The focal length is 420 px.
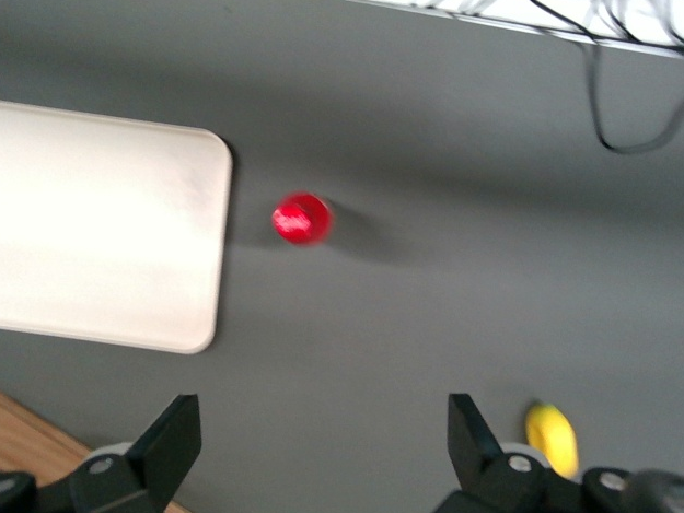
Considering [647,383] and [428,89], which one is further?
[647,383]

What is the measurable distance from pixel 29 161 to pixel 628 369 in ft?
2.569

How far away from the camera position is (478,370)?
1.741ft

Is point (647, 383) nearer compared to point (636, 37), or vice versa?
point (636, 37)

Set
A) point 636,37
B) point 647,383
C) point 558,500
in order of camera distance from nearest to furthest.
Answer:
1. point 558,500
2. point 636,37
3. point 647,383

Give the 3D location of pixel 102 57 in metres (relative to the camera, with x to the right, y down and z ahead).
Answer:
(-0.277, -0.231, 0.486)

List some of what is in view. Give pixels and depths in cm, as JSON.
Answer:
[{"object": "tray", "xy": [100, 229], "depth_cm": 50.7}, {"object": "bottle", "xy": [301, 218], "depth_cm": 32.8}]

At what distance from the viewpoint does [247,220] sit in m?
0.508

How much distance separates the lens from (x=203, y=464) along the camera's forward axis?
1.778 feet

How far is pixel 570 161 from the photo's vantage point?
0.503m

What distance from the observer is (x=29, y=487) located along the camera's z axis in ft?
0.314

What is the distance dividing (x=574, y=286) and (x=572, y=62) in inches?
10.53

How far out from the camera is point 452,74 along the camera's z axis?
49.1cm

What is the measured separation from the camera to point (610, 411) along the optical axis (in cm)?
53.9

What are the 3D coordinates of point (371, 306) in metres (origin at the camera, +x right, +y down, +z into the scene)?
(0.037, 0.062, 0.521)

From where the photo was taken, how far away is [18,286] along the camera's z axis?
513 mm

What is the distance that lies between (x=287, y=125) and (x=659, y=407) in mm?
593

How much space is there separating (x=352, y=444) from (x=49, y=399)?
1.276 feet
